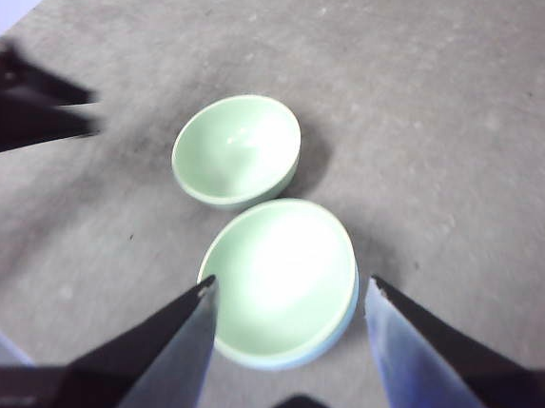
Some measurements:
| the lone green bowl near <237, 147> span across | 139 mm |
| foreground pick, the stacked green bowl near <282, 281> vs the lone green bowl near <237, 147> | the stacked green bowl |
